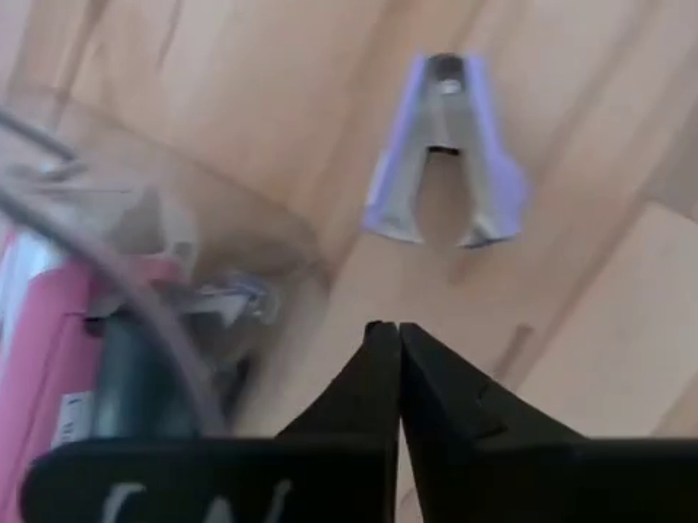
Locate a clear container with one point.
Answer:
[166,218]

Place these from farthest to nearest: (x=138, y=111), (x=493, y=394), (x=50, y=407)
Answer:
(x=138, y=111) > (x=50, y=407) > (x=493, y=394)

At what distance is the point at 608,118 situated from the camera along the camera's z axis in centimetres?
13.5

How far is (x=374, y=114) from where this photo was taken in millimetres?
148

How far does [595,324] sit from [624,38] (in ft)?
0.277

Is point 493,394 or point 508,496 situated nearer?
point 508,496

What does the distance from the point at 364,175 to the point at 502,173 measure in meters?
0.044

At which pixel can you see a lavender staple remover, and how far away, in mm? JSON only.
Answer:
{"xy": [447, 122], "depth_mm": 132}

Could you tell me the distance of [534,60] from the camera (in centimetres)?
13.7

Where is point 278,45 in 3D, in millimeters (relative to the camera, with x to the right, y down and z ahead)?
(-22, -69, 150)

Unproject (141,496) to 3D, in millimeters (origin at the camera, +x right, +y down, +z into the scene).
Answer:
(-16, 18, 36)

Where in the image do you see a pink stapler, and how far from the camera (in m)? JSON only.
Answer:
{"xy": [50, 365], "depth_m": 0.118}

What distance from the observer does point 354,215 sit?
15.5 centimetres

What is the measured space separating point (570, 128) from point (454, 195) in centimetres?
3.9

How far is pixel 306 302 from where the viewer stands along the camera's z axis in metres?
0.163

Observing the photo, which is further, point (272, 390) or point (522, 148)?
point (272, 390)

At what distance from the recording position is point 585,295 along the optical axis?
0.145 meters

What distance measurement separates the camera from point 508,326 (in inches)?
5.96

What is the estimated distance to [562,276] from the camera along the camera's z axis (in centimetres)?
14.6

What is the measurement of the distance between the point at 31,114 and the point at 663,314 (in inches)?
8.83
